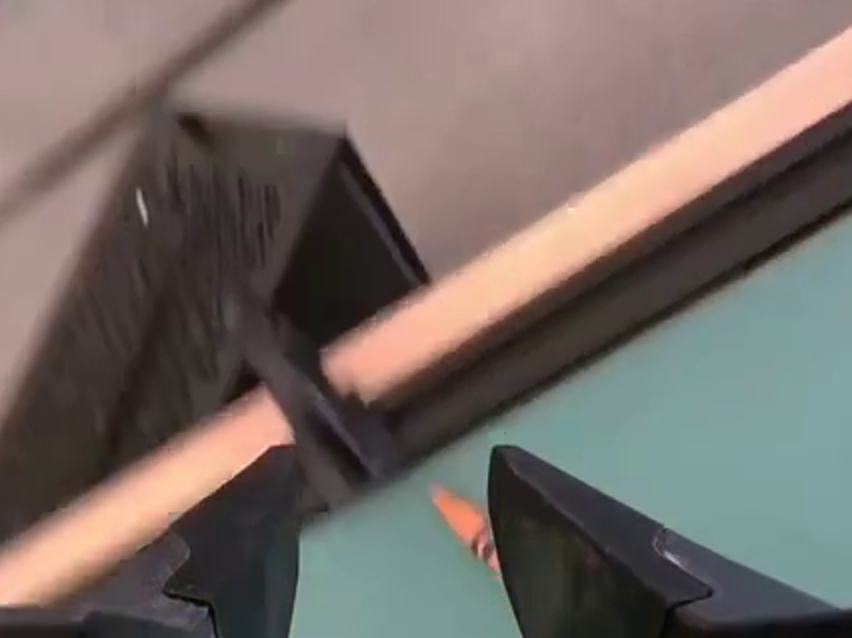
Measured in the wrist cam image, the paper-wrapped orange crayon at [463, 517]'s vertical distance from the end effector's aim line is 5.0 cm down.
Measured along the approach axis, the fingertips are short of the paper-wrapped orange crayon at [463, 517] by 6.5 cm.
I need to move sideways to line up with the paper-wrapped orange crayon at [463, 517], and the move is 2.7 cm right.
